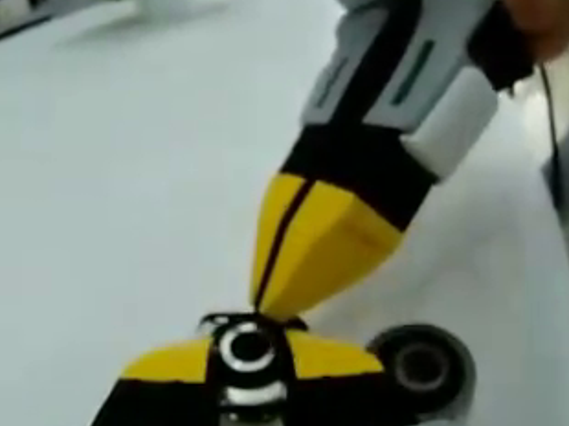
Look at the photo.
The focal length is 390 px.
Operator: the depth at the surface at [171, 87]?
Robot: 38.2cm
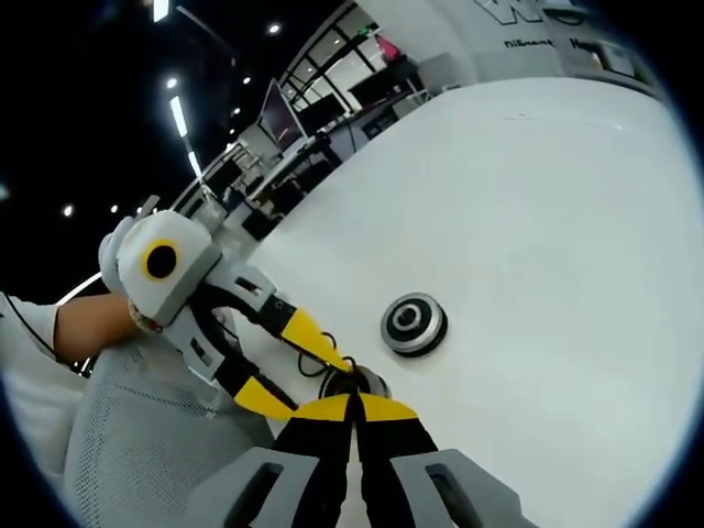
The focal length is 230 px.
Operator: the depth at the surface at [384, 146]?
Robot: 50.9cm
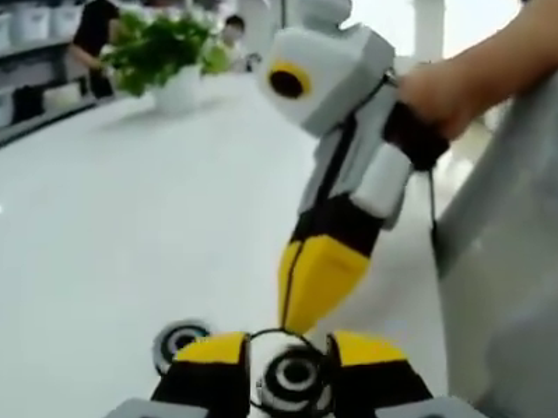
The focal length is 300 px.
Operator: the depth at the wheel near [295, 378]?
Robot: 13.0cm
